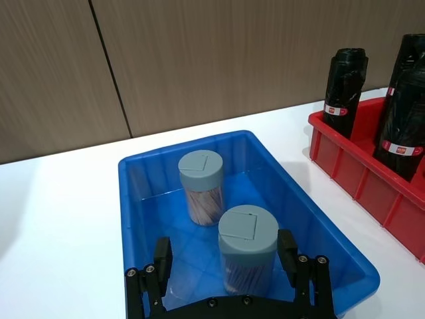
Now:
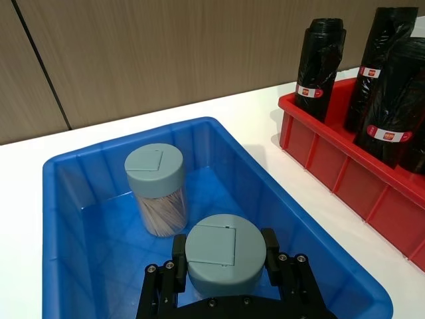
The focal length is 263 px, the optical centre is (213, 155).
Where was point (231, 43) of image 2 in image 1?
[270, 65]
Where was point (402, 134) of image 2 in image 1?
[413, 149]
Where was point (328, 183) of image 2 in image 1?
[351, 191]
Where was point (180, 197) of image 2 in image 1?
[219, 193]
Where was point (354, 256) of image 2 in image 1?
[369, 255]
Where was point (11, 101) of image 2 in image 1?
[91, 114]
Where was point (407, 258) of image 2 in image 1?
[419, 261]
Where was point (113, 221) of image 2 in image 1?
[165, 211]
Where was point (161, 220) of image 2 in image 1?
[203, 211]
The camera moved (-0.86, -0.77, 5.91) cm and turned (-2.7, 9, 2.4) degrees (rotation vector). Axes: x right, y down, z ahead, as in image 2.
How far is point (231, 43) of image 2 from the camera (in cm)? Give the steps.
In image 1: (270, 65)
Lens distortion: small
With the camera's turn undone = (270, 65) rotated by (2.7, -9, -2.4) degrees = (224, 51)
Shift in y = 51 - 43 = 8 px, too small to triangulate
Depth ≈ 45.1 cm
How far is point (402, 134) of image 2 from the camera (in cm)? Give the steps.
In image 1: (413, 149)
Lens distortion: small
With the camera's turn undone = (413, 149) rotated by (2.7, -9, -2.4) degrees = (354, 131)
Shift in x = 354 - 402 = -48 px
Pixels from centre = 354 - 213 = 141 px
Depth = (focal length * move right - pixels from centre * move ahead) / shift = (263 * (-0.86) - 141 * 5.91) / (-48) = (-226.18 - 833.31) / (-48) = -1059.49 / (-48) = 22.1 cm
